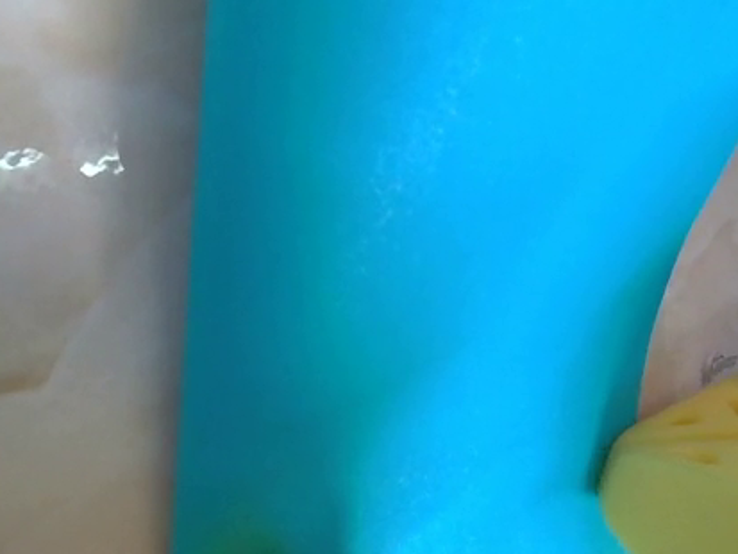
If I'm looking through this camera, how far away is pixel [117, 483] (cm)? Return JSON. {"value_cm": 7.2}
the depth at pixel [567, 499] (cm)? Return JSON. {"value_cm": 12.5}
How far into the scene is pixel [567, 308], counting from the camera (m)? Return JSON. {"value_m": 0.117}
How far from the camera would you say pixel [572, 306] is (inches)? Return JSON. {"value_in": 4.6}
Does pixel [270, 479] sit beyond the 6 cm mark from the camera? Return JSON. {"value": true}
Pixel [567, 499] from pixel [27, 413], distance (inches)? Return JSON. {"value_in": 3.7}
